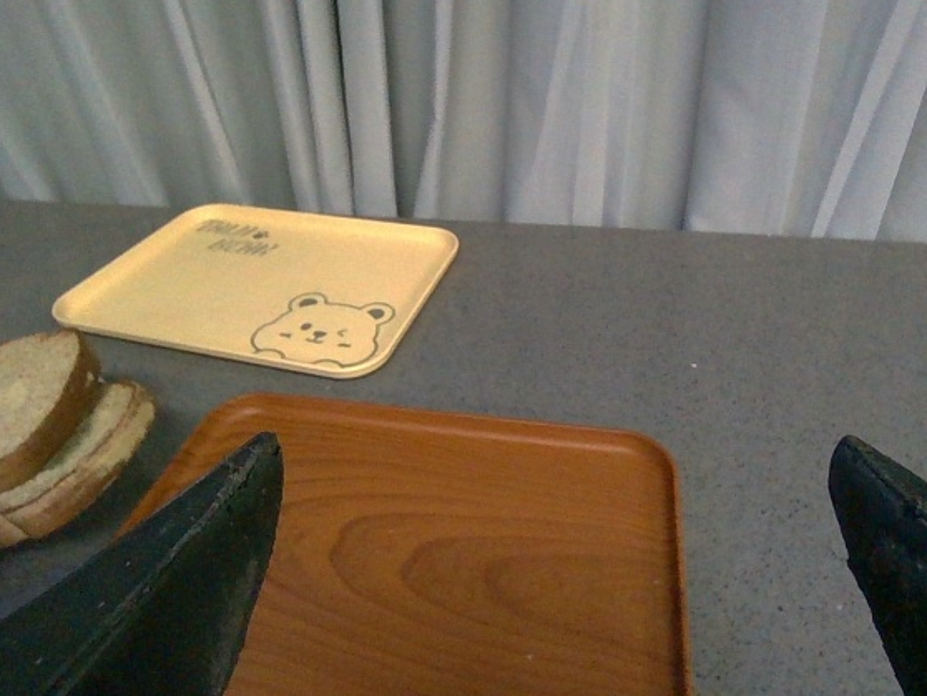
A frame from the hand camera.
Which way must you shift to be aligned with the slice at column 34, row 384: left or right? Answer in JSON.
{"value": "left"}
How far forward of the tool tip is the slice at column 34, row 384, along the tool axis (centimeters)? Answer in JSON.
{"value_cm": 21.4}
